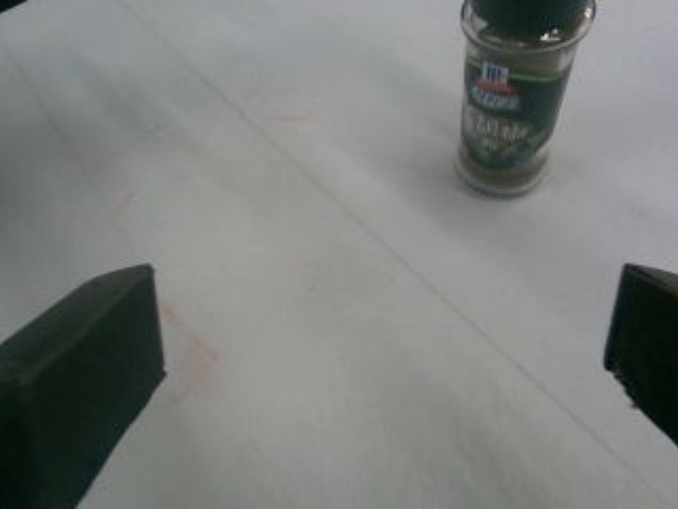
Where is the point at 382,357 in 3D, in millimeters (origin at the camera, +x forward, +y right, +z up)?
(177, 17, -40)

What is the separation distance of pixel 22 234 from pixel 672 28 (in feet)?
1.213

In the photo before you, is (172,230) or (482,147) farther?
(172,230)

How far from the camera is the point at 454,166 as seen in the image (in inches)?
8.74

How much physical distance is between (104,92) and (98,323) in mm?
289

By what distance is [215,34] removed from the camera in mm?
320

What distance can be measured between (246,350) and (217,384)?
17 millimetres

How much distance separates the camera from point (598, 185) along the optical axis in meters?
0.202

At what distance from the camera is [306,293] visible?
19.8 cm

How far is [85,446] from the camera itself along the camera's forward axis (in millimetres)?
65

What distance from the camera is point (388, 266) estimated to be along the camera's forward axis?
0.199 m

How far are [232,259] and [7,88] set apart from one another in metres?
0.250

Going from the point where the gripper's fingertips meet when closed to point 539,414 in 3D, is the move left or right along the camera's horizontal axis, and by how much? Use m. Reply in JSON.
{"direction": "right", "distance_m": 0.060}

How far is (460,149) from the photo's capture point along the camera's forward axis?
20.6 cm

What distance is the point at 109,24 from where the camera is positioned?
0.353 metres

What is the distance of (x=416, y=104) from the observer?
24.9 cm

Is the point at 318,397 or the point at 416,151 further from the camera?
the point at 416,151

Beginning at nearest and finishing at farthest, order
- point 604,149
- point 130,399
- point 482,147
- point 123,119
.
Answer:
point 130,399 → point 482,147 → point 604,149 → point 123,119

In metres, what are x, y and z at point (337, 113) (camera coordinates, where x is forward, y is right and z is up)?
(0.256, 0.000, 0.078)

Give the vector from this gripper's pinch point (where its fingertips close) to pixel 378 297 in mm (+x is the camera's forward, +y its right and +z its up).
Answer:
(79, 7, -12)

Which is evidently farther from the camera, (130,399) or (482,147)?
(482,147)

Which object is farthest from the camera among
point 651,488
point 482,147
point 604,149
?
point 604,149

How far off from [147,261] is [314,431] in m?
0.118

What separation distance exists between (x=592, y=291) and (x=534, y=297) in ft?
0.071

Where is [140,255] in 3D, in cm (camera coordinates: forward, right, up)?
(22.6, -9.7, -0.1)

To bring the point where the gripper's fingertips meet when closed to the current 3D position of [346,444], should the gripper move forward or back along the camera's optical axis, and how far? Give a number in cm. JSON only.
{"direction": "forward", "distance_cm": 5.1}

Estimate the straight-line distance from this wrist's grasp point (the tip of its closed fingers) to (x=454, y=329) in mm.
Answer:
79
